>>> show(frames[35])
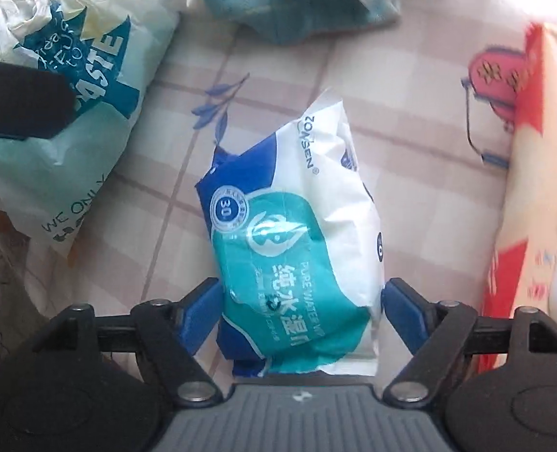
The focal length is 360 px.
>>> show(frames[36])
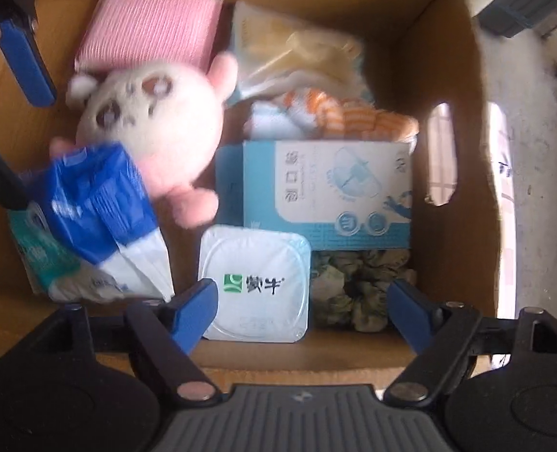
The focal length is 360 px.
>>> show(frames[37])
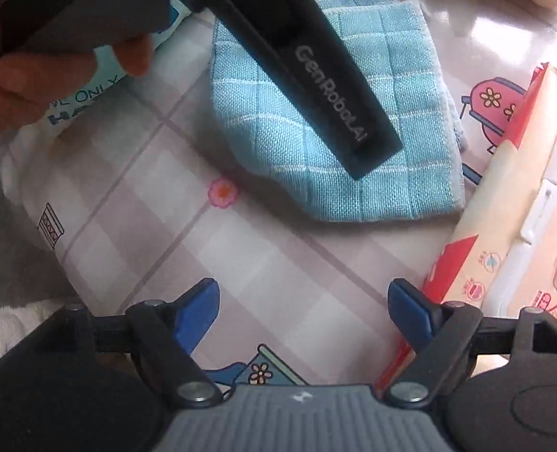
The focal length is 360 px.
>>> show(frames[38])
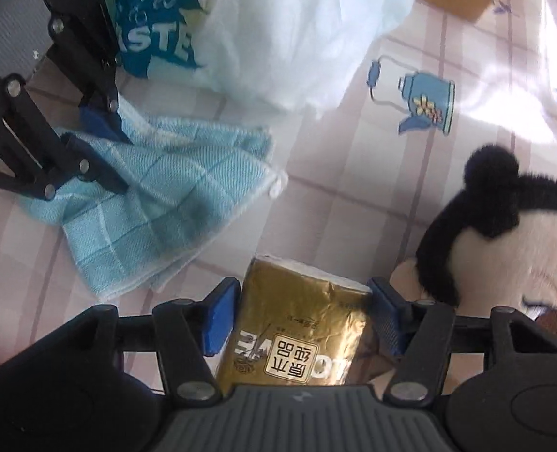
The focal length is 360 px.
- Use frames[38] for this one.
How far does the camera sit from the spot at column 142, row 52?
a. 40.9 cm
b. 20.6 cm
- b. 20.6 cm
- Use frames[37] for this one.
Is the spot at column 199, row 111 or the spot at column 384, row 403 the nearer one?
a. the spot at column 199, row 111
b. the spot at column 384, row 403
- b. the spot at column 384, row 403
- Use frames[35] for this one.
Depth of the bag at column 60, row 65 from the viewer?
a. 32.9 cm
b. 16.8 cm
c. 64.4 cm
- b. 16.8 cm
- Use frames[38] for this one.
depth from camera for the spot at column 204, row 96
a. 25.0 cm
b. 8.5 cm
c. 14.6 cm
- a. 25.0 cm
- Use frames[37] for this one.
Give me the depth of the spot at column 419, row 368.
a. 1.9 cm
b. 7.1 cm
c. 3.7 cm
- b. 7.1 cm
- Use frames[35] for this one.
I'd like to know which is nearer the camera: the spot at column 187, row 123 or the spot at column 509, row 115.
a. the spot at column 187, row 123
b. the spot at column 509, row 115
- b. the spot at column 509, row 115
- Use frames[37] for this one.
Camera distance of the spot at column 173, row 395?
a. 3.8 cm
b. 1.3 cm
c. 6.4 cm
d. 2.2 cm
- c. 6.4 cm
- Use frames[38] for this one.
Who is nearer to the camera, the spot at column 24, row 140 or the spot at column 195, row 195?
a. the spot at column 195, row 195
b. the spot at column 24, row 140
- b. the spot at column 24, row 140
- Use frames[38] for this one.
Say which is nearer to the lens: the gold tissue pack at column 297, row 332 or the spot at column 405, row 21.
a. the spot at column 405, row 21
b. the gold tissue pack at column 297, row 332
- b. the gold tissue pack at column 297, row 332
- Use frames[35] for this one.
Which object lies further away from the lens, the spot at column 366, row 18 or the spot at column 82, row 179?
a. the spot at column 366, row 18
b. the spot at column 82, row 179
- b. the spot at column 82, row 179
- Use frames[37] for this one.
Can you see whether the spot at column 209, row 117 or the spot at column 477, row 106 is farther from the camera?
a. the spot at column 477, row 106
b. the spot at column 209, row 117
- b. the spot at column 209, row 117
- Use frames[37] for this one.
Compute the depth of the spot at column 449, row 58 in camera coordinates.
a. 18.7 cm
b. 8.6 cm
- a. 18.7 cm
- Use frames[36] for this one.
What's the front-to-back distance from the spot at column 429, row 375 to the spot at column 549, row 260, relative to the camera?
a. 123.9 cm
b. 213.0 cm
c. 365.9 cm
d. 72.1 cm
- d. 72.1 cm
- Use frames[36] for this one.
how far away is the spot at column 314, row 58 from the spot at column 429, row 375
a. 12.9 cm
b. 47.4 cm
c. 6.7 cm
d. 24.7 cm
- d. 24.7 cm
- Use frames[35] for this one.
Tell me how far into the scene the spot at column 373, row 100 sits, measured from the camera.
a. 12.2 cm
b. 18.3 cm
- b. 18.3 cm
